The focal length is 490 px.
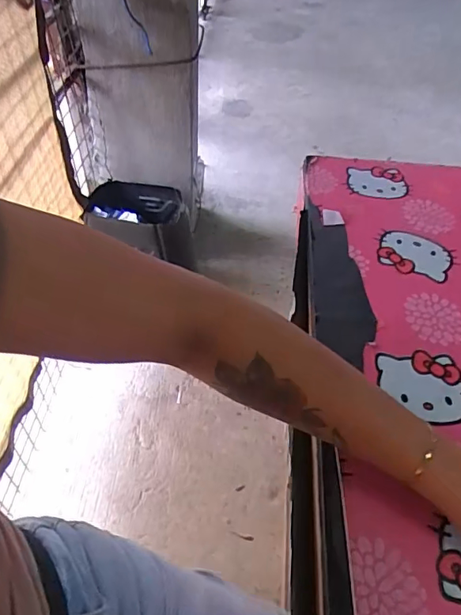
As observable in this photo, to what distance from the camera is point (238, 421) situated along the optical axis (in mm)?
1399

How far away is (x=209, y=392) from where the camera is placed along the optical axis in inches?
57.37

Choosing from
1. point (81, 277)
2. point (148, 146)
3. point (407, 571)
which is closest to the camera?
point (81, 277)

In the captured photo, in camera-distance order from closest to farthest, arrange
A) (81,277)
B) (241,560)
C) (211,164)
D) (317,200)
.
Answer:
(81,277) < (317,200) < (241,560) < (211,164)

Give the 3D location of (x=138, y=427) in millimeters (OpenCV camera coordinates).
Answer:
(-256, 333, 1375)

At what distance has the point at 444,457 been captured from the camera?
342 mm

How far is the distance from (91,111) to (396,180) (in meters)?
1.083

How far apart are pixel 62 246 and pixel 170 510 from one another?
1.091 metres

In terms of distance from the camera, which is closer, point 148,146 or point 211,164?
point 148,146

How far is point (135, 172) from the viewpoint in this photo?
1.561 m

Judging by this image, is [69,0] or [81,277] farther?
[69,0]

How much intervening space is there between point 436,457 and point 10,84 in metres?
1.033

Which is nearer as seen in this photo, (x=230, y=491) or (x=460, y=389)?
(x=460, y=389)

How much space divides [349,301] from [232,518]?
879mm

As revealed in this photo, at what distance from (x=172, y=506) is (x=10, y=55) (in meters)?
1.087

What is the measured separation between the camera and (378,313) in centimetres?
50.0

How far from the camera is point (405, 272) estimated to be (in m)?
0.546

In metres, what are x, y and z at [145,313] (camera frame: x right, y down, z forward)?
(-0.054, 0.003, 0.309)

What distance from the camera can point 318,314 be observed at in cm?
49.7

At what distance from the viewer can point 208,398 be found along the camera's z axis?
144.6 centimetres

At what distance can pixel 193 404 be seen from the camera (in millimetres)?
1426

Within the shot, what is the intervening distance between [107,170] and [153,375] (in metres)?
0.675

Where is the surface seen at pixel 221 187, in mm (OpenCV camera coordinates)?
(-41, -555, 2234)
